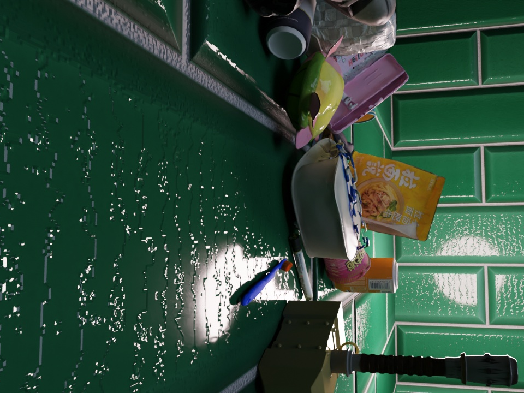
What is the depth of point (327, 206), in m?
0.805
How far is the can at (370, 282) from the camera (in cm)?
113.8
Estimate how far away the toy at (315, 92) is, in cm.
80.0
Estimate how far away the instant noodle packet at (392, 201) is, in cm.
113.7
